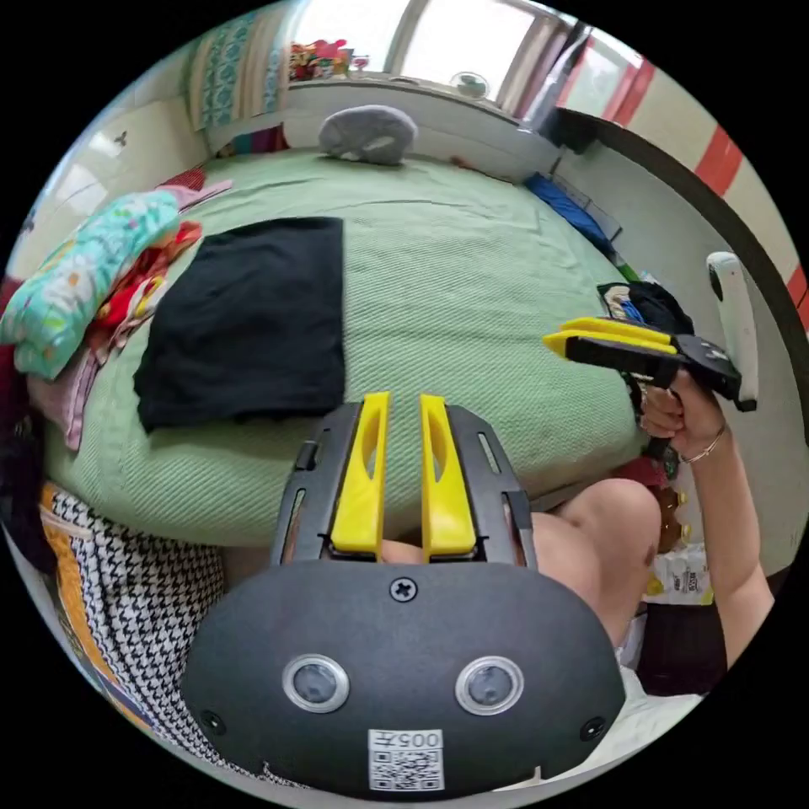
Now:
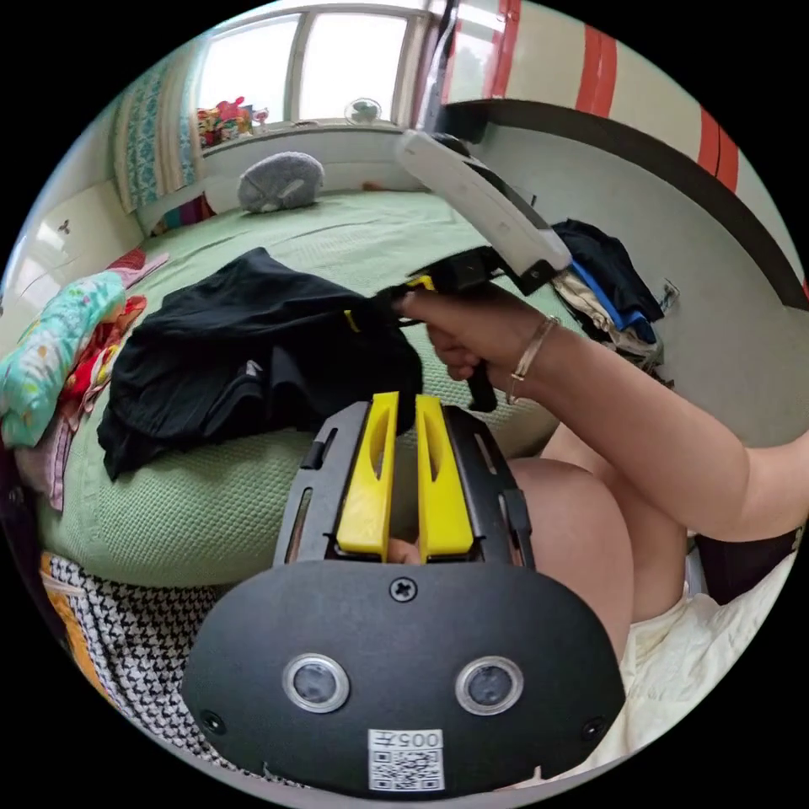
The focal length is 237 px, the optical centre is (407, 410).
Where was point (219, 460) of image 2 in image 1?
[272, 449]
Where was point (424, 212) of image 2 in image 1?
[511, 211]
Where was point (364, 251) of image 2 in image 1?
[448, 244]
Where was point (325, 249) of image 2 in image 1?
[408, 228]
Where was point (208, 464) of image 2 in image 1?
[259, 451]
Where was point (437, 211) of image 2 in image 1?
[525, 214]
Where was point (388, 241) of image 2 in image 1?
[474, 239]
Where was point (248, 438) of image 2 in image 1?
[305, 434]
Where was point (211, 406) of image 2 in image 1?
[271, 393]
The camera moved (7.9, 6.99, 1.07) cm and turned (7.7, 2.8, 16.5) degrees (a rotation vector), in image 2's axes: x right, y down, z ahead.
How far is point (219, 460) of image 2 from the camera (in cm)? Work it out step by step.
Same point in image 1: (272, 449)
Lens distortion: too large to triangulate
Estimated depth ≈ 23.9 cm
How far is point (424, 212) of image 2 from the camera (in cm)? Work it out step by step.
Same point in image 1: (511, 211)
Lens distortion: too large to triangulate
Estimated depth ≈ 86.1 cm
